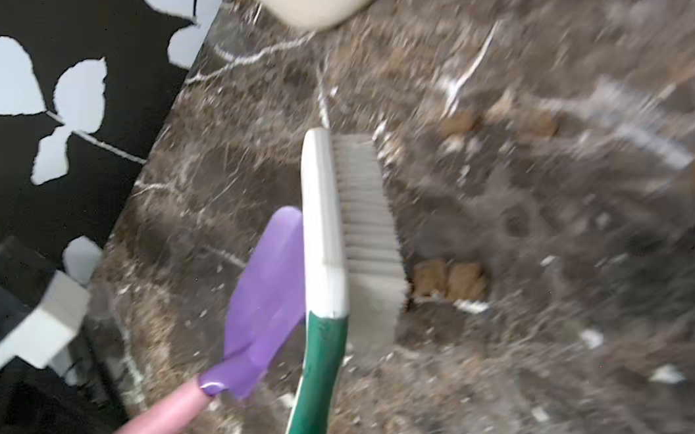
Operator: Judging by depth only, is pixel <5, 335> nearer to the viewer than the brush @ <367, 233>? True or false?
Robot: false
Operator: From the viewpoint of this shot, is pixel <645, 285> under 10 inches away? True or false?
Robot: true
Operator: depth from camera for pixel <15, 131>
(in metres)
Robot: Close to 0.561 metres.
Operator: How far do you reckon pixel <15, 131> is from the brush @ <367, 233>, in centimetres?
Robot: Roughly 64.1 centimetres in a straight line.
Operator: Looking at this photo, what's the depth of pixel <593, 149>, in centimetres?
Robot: Roughly 25.2 centimetres.
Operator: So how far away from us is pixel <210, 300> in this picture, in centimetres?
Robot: It's 40.5 centimetres away.
